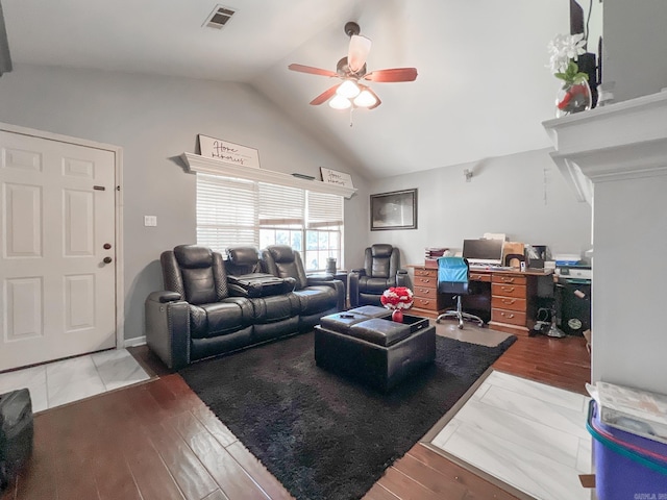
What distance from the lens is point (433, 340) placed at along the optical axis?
2.38 metres

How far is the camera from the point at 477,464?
4.42 feet

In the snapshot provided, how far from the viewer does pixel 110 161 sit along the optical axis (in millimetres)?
2828

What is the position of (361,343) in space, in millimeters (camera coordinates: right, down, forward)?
(203, 685, 2057)

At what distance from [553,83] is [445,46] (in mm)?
1164

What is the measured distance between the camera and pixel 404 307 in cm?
240

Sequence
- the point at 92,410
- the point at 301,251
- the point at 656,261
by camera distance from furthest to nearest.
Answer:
1. the point at 301,251
2. the point at 92,410
3. the point at 656,261

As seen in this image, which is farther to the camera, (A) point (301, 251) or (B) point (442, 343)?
(A) point (301, 251)

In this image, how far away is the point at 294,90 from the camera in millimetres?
3838

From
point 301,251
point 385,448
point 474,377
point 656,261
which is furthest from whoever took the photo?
point 301,251

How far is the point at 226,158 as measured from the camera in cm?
360

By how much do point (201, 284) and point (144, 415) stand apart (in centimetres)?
145

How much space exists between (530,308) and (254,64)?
4506 mm

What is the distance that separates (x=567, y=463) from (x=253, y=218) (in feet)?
12.3

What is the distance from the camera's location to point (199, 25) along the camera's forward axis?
7.80 feet

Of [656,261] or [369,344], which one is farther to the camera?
[369,344]

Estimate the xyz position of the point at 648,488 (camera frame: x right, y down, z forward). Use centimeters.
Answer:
(88, 67, 79)

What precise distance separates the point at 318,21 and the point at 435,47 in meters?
1.19

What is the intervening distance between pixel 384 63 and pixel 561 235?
3101 millimetres

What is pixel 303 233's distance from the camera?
4.69 m

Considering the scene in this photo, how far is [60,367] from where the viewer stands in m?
2.44

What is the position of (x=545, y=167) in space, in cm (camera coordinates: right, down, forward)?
(283, -111, 374)
